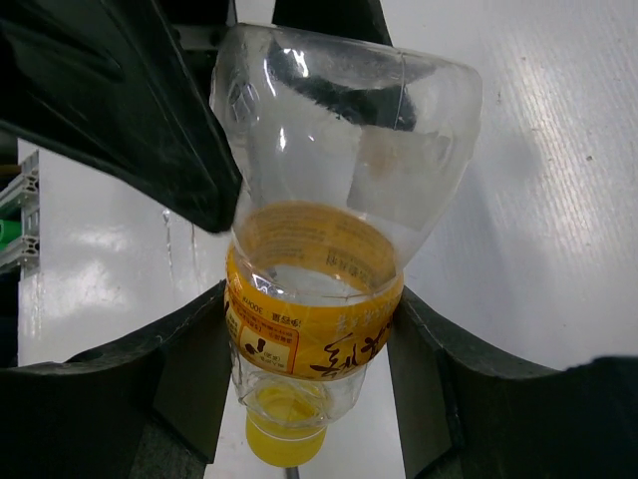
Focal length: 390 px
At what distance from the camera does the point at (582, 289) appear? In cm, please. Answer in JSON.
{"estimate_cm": 25}

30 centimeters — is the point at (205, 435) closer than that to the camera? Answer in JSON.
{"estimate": true}

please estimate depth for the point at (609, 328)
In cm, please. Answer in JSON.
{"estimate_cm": 24}

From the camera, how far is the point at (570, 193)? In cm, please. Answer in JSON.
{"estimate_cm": 26}

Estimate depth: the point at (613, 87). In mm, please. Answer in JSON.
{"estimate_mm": 248}

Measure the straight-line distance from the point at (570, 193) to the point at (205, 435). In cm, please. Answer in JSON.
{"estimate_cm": 26}

